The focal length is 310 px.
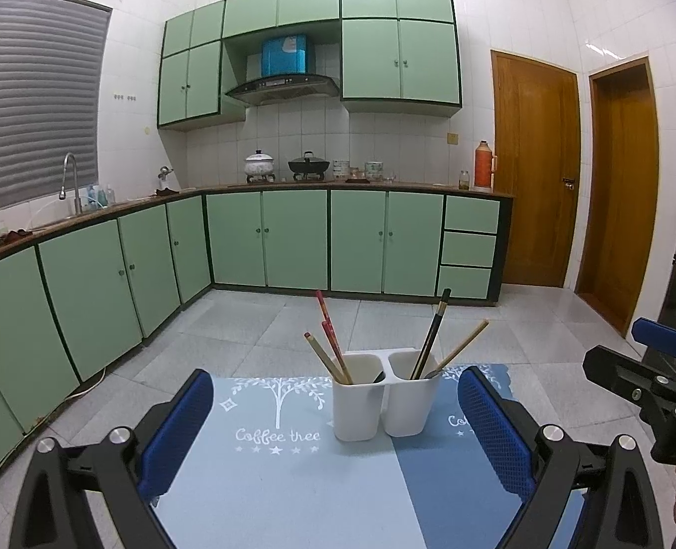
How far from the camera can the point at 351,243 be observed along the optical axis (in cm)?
200.8

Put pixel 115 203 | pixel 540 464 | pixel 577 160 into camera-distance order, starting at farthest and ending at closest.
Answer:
1. pixel 577 160
2. pixel 115 203
3. pixel 540 464

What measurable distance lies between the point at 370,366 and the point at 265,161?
2.067 m

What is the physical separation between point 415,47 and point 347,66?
0.477 m

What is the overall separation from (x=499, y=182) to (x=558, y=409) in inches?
72.12

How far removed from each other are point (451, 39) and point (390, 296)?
1875mm

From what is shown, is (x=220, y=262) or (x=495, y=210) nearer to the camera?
(x=495, y=210)

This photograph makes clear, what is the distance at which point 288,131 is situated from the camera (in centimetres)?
232.8

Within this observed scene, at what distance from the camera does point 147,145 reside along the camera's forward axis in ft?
6.446

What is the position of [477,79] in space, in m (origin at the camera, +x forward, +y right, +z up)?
(1.915, 1.129, 1.586)

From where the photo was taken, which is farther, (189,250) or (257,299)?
(257,299)

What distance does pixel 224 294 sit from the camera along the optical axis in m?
2.221

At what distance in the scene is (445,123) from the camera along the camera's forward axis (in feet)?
6.911

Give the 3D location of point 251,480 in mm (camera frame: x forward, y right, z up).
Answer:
(336, -118, -281)

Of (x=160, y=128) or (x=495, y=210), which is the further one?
(x=160, y=128)

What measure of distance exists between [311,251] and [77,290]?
4.865 ft

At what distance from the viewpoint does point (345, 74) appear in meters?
1.707

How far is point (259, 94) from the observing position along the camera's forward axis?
1.946 meters

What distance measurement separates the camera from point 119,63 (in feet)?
4.599

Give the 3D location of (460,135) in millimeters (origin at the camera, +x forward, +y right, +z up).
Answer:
(2114, 976, 1117)

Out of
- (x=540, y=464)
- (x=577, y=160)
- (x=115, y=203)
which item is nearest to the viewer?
(x=540, y=464)

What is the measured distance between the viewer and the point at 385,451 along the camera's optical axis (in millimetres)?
393

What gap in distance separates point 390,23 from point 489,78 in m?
0.964
